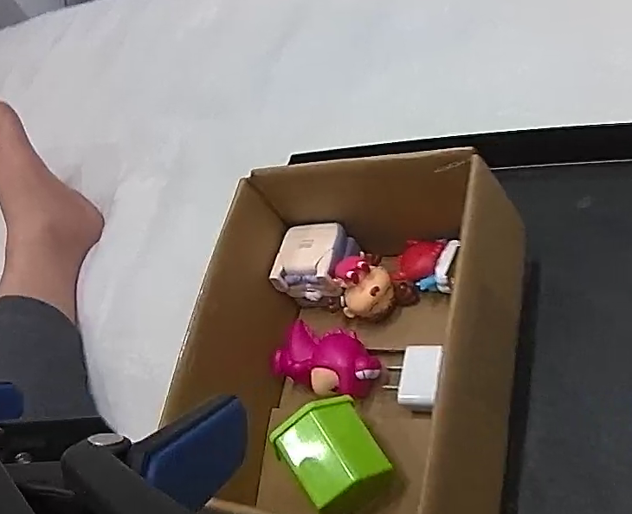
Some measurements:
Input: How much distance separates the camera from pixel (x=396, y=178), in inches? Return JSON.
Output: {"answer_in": 14.3}
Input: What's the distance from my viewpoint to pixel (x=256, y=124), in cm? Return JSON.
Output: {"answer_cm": 61.8}
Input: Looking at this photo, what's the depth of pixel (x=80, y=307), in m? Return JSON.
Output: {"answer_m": 0.607}
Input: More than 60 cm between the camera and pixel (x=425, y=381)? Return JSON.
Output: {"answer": false}
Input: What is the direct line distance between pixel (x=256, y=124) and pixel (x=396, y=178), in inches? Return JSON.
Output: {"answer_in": 11.3}
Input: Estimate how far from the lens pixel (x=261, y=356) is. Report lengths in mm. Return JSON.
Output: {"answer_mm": 407}
